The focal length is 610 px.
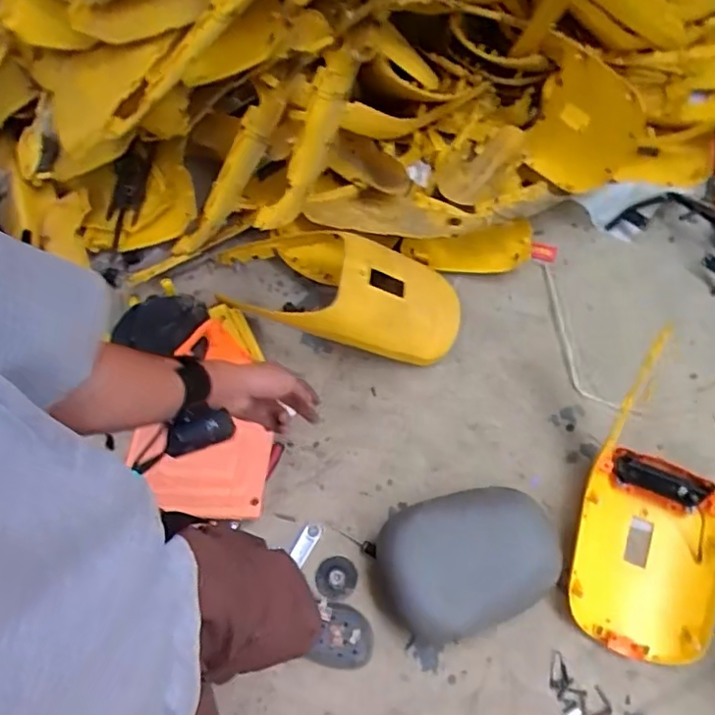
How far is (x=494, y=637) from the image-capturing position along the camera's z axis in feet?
3.922

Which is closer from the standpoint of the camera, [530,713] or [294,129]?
[530,713]

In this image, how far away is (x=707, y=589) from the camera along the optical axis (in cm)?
120.2

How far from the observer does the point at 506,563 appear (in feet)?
4.030

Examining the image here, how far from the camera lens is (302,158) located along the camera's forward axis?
1401 mm

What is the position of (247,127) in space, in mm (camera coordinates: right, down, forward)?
(-245, -515, 1353)

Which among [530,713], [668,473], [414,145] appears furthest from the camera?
[414,145]

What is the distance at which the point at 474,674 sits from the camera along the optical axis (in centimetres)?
117.9

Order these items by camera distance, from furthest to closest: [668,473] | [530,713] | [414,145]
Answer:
[414,145] > [668,473] > [530,713]

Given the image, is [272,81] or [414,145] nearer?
[272,81]

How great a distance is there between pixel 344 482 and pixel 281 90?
87.4 centimetres

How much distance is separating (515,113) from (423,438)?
861 mm

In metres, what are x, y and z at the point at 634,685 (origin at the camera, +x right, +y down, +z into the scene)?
(0.537, 0.634, 1.172)

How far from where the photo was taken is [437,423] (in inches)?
54.31

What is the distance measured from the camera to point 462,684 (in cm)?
117.2

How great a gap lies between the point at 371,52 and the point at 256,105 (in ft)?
0.933

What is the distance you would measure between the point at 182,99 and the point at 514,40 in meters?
0.761

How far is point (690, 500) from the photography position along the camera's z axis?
126.7 centimetres

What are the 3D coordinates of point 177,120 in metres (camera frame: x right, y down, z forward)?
(-0.403, -0.530, 1.354)

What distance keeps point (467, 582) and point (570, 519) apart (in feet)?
0.872

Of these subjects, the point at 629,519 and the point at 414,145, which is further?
the point at 414,145

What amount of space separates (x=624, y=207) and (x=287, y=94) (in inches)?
34.22

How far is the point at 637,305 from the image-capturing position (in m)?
1.462
